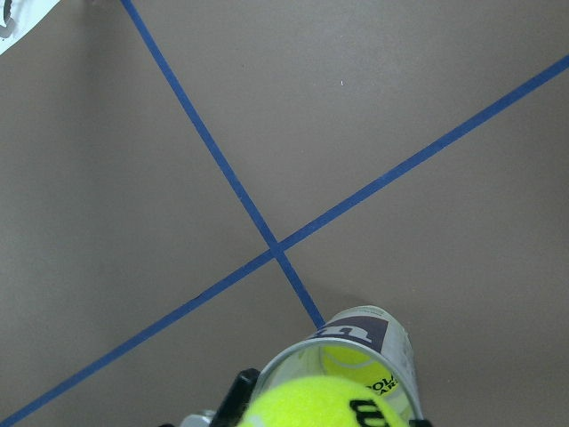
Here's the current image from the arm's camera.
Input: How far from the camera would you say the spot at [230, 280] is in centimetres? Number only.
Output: 41.2
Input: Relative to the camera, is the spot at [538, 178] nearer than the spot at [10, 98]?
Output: Yes
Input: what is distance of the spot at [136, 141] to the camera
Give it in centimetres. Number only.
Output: 45.6
